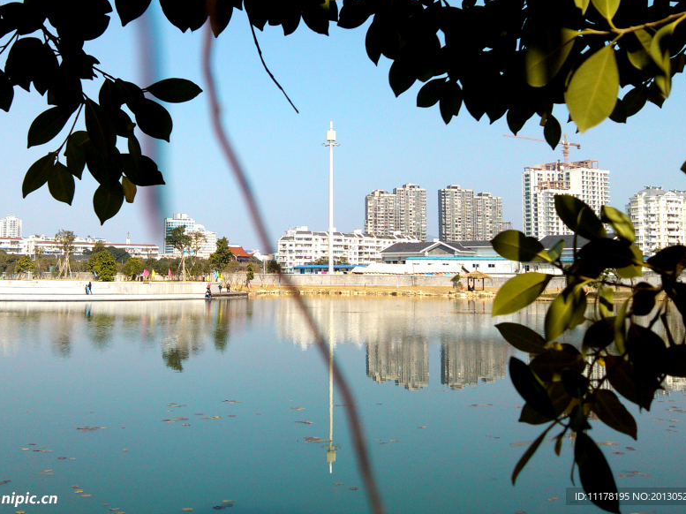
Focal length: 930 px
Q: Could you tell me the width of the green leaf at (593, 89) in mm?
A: 41
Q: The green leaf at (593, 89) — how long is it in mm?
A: 75
